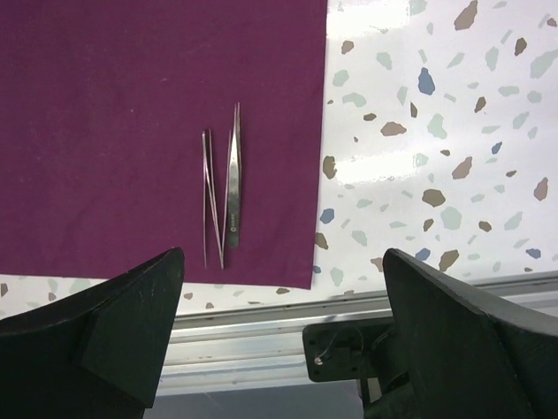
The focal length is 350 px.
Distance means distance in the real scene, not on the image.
**Measure how far point (76, 329) and point (88, 156) are from each other. A rough figure will do. Spell it out.**
Two hundred eighty millimetres.

**Which is closer: point (76, 329), point (481, 139)?**
Point (76, 329).

**Tell me the distance from the viewpoint to point (88, 156). A rough figure will do. Spell it out.**
Three hundred thirteen millimetres.

**What's the depth to point (234, 123)? A rough figure will do. Spell it out.**
Two hundred ninety-four millimetres.

